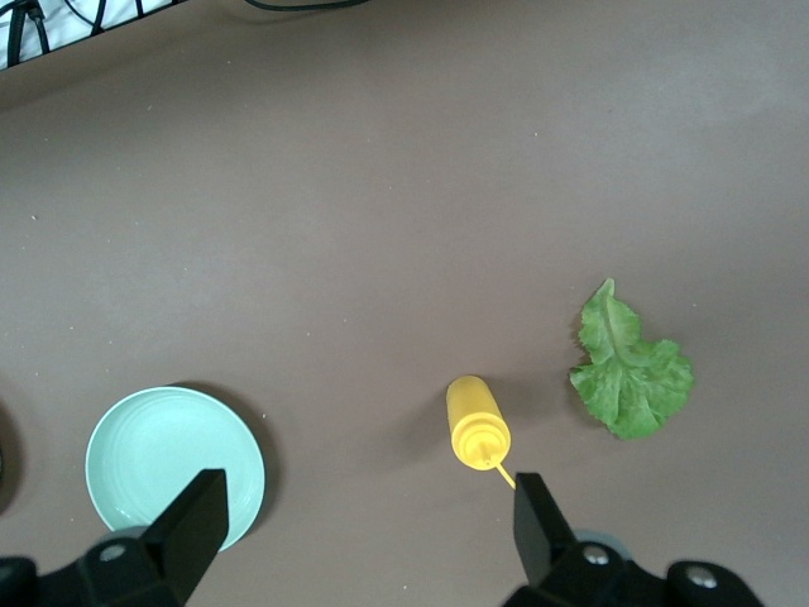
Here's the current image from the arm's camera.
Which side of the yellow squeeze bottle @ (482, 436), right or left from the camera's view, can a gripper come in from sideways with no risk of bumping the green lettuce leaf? left
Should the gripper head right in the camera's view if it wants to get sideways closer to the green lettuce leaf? yes
